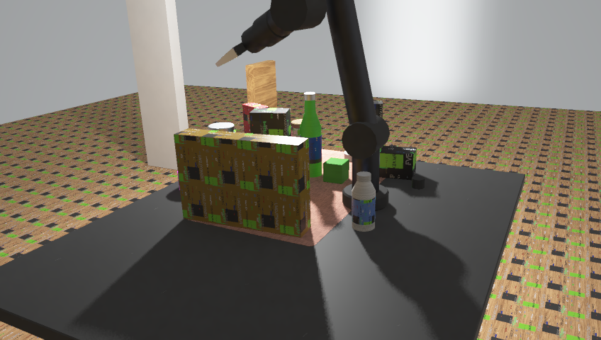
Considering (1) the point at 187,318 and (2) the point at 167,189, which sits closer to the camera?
(1) the point at 187,318

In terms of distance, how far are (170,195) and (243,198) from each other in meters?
0.313

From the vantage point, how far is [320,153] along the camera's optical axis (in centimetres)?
140.7

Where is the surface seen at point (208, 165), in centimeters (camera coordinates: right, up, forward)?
(-20.1, 1.0, 109.9)

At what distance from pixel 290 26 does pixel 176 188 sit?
582mm

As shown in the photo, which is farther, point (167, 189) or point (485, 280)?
point (167, 189)

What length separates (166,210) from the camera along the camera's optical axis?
1.224m

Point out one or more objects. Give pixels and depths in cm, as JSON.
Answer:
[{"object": "cube", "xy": [336, 170], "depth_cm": 134.9}, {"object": "bottle", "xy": [313, 133], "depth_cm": 137.4}, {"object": "cap", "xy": [418, 182], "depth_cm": 129.9}, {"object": "box", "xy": [397, 162], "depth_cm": 136.6}]

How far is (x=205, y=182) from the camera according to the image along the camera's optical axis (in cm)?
111.6

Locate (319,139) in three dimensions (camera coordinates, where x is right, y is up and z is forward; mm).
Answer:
(51, 85, 1389)

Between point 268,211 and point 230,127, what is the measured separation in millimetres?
410

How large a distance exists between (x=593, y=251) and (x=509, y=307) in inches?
27.10

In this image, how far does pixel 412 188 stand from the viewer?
1314 millimetres

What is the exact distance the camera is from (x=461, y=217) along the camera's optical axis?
1137mm

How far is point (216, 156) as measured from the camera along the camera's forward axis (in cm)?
108.2

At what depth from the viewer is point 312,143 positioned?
1.382m

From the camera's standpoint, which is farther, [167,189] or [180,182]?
[167,189]

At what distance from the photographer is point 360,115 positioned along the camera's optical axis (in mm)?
1130
